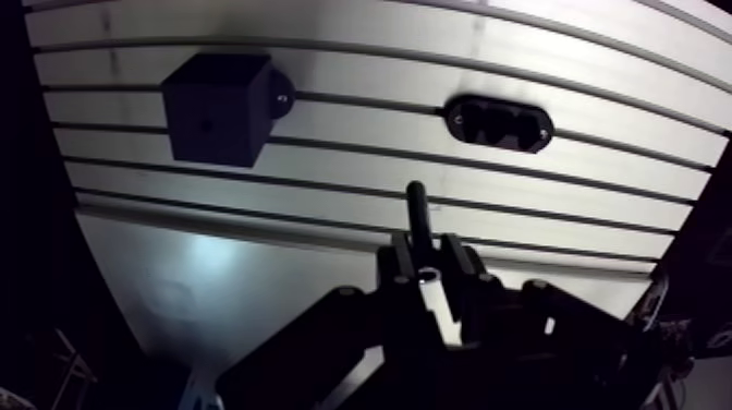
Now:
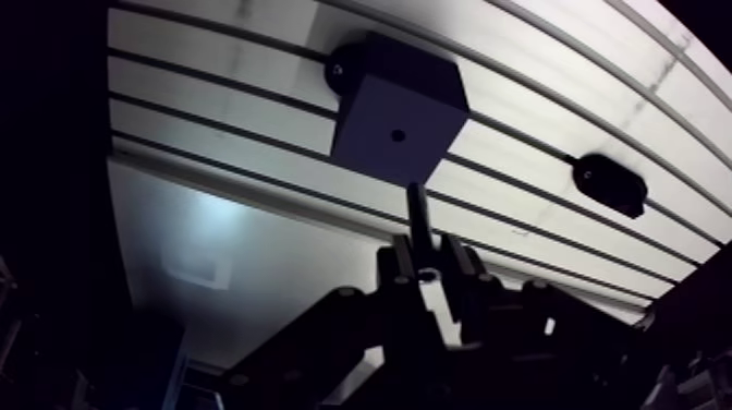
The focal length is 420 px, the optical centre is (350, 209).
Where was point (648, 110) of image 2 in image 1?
[492, 26]
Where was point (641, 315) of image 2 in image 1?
[647, 283]
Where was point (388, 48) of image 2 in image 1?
[201, 62]
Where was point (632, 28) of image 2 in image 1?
out of view
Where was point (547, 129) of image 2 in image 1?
[388, 85]
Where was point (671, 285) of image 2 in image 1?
[669, 237]
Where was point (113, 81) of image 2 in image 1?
[62, 147]
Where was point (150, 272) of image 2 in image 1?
[141, 312]
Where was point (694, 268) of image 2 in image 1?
[689, 208]
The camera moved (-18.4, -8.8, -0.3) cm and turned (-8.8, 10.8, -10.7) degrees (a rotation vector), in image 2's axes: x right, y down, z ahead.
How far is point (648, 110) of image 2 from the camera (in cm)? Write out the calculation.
Match in image 1: (492, 26)
Lens distortion: too large to triangulate
Estimated depth ≈ 30.7 cm
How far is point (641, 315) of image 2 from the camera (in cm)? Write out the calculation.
Match in image 1: (647, 283)
Lens distortion: too large to triangulate
Estimated depth ≈ 55.9 cm
